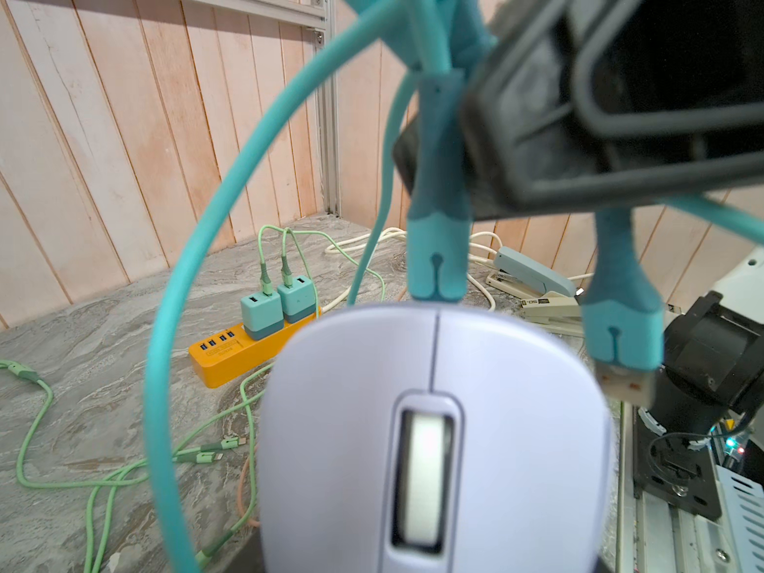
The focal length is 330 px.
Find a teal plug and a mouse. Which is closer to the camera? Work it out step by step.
Teal plug: at (262, 315), depth ≈ 37.8 cm
Mouse: at (482, 496), depth ≈ 5.4 cm
Depths: 5.4 < 37.8
Closer: mouse
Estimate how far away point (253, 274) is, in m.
0.56
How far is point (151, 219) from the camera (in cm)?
54.7
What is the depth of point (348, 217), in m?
0.88
